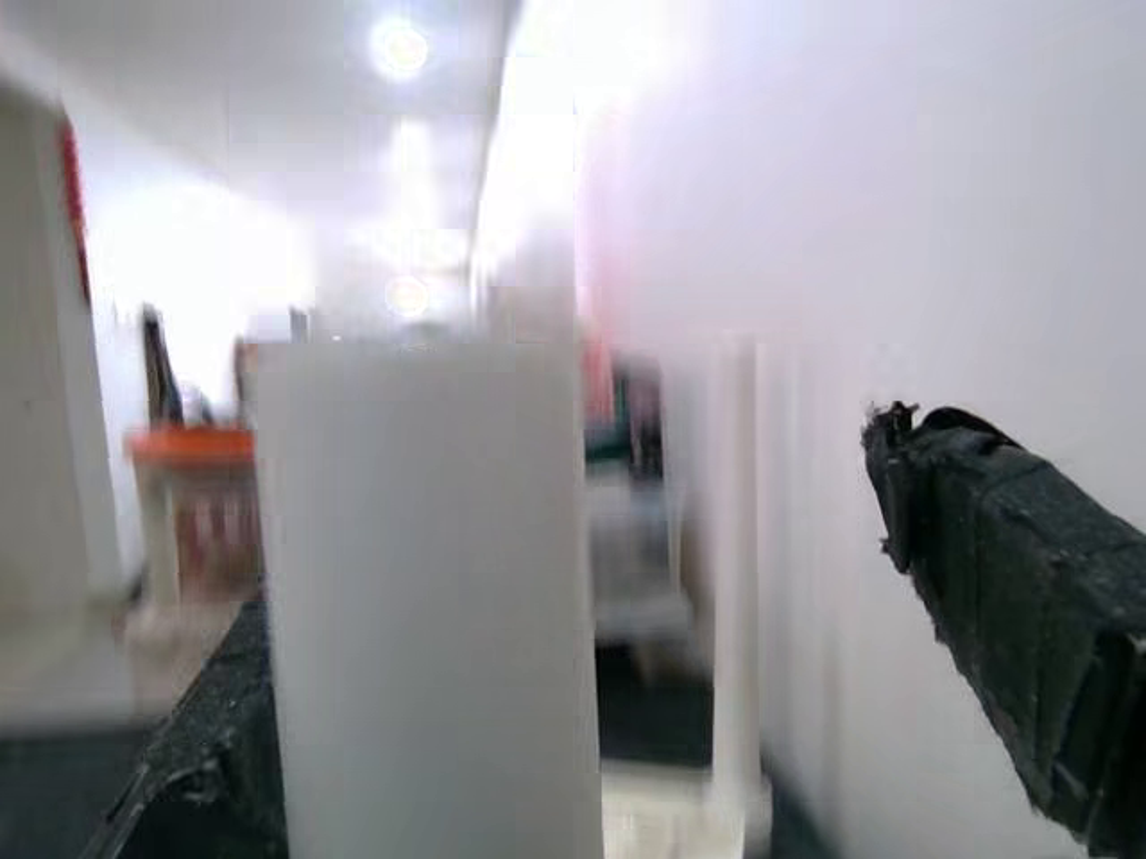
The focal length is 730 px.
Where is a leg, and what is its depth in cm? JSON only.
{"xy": [432, 593], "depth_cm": 6.1}
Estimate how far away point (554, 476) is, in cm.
6.1
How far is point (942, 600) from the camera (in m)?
0.084
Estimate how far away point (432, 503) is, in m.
0.060
